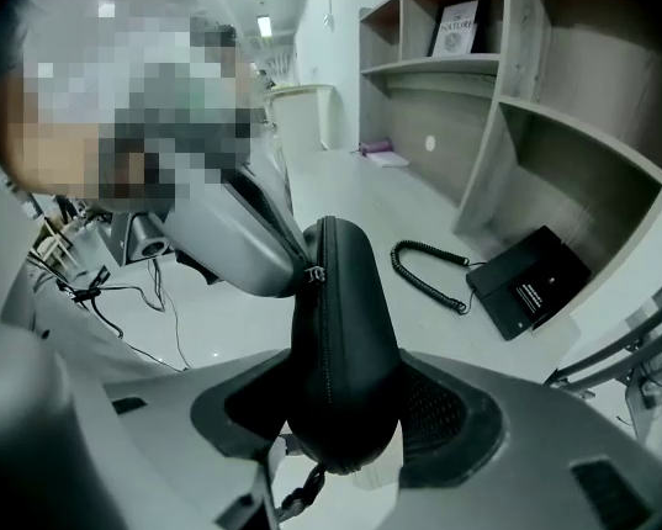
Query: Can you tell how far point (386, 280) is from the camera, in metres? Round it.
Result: 0.30
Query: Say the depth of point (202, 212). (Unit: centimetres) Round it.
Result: 6
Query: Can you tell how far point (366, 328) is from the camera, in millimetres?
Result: 97
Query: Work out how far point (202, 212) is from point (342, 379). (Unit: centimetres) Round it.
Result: 9
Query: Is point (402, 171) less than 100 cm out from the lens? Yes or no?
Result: Yes
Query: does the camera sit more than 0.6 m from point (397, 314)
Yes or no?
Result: No
